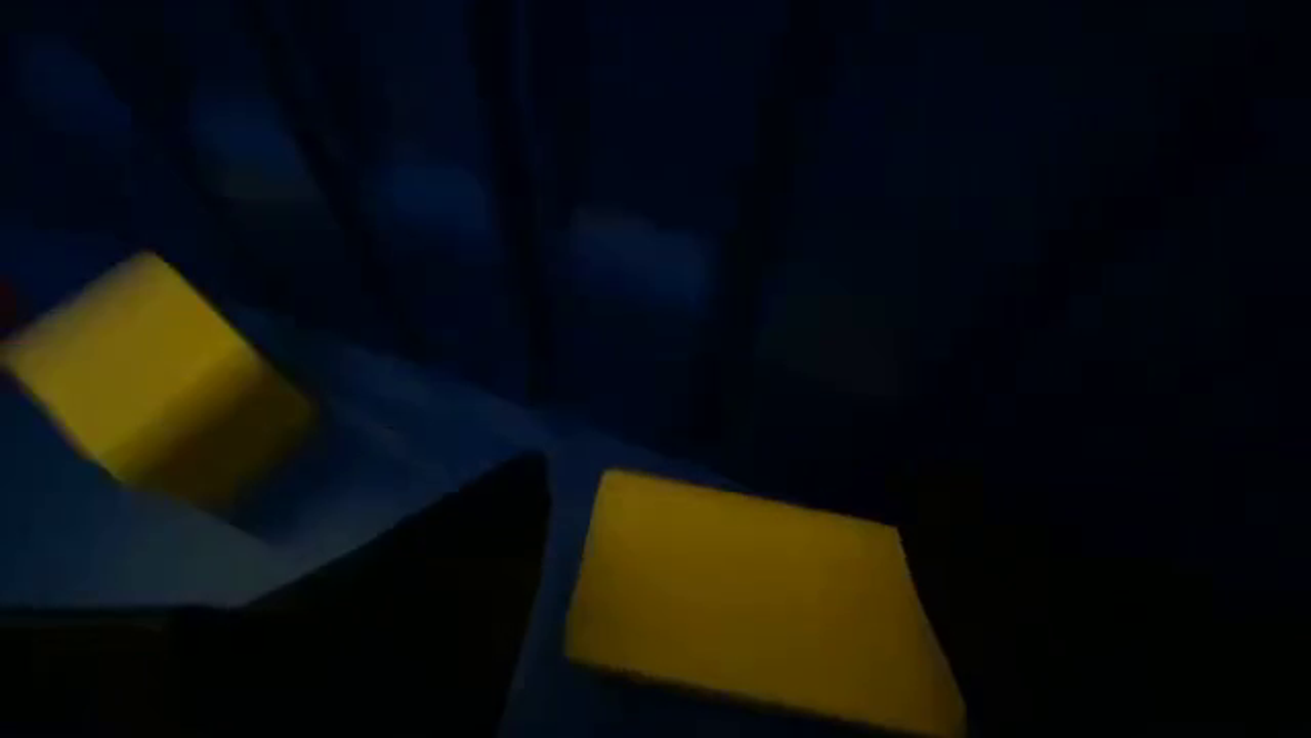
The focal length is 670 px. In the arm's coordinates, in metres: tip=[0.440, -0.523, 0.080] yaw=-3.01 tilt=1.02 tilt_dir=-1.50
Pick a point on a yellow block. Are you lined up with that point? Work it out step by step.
Yellow block: pixel (748, 597)
Going straight down, the gripper lands at: (726, 484)
Gap right in the picture ~ 0.003 m
Gap up in the picture ~ -0.017 m
Picture right, in the arm's axes = (cos(yaw), sin(yaw)) = (cos(-3.01), sin(-3.01)) = (-0.991, -0.131)
Picture up, in the arm's axes = (-sin(yaw), cos(yaw)) = (0.131, -0.991)
Move = gap right * picture right + gap up * picture up = 0.003 * (-0.991, -0.131) + (-0.017) * (0.131, -0.991) = (-0.005, 0.016) m
Target = tip + move = (0.440, -0.523) + (-0.005, 0.016) = (0.435, -0.507) m
Length of the move = sqrt((-0.005)**2 + 0.016**2) = 0.017 m
Lined up (within 0.02 m)? 0.017 < 0.02, so yes
